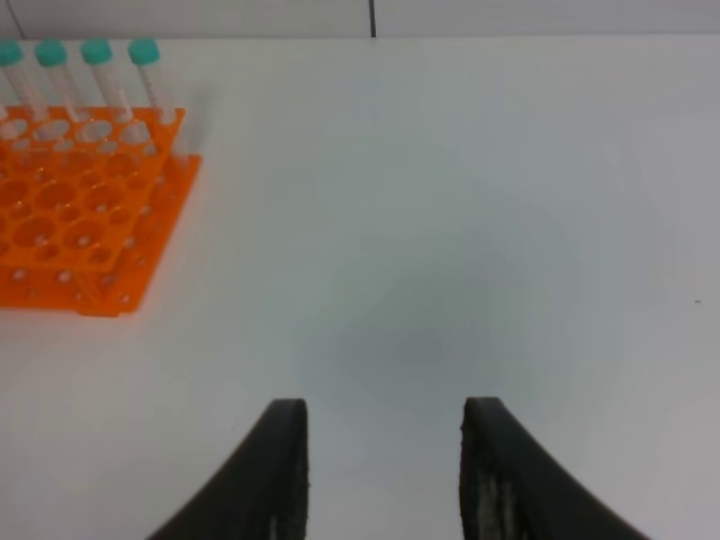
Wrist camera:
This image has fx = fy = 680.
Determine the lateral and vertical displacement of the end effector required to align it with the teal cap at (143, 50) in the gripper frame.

151 mm to the left and 37 mm up, then it's aligned.

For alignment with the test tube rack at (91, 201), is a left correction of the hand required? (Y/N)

Y

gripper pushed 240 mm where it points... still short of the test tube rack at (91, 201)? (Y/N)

Y

